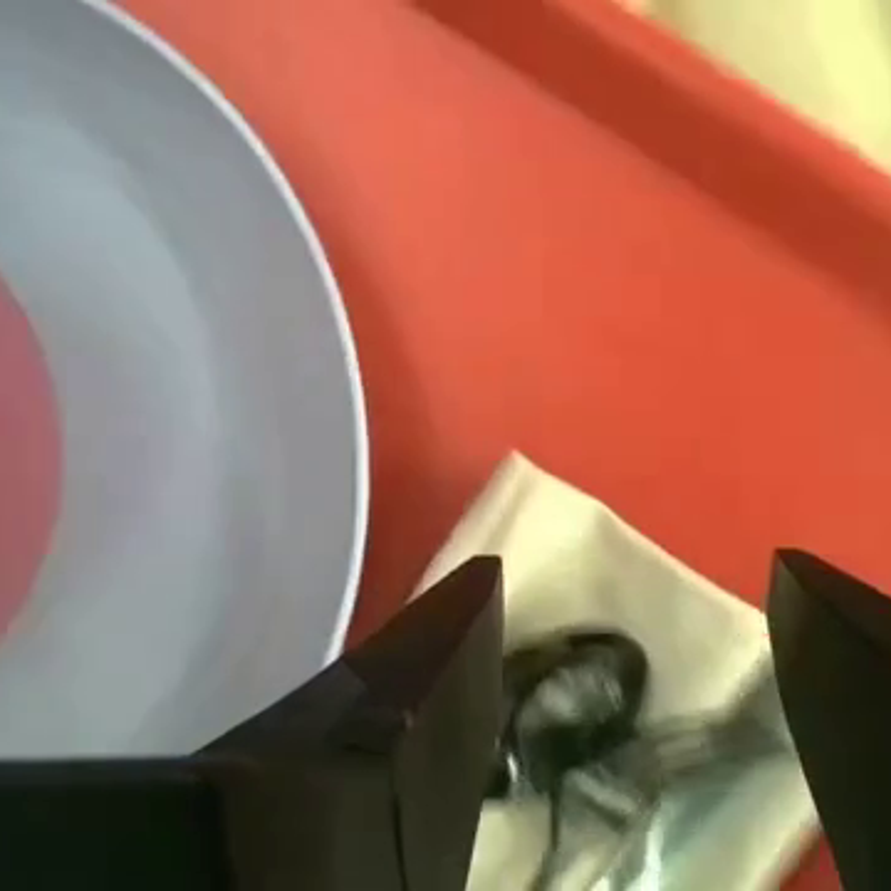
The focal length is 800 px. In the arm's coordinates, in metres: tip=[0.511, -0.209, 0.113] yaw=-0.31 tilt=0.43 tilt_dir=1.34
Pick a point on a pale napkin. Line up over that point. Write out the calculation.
Pale napkin: at (587, 577)
Spot straight below the gripper: (617, 549)
Gap right in the image ≈ -0.007 m
Gap up in the image ≈ -0.007 m
Image right, in the arm's axes = (cos(yaw), sin(yaw)) = (cos(-0.31), sin(-0.31)) = (0.952, -0.305)
Image up, in the arm's axes = (-sin(yaw), cos(yaw)) = (0.305, 0.952)
Move = gap right * image right + gap up * image up = -0.007 * (0.952, -0.305) + (-0.007) * (0.305, 0.952) = (-0.009, -0.005) m
Target = tip + move = (0.511, -0.209) + (-0.009, -0.005) = (0.502, -0.214) m
Distance to move = sqrt((-0.009)^2 + (-0.005)^2) = 0.010 m
Lined up already (within 0.02 m)? 0.010 < 0.02, so yes
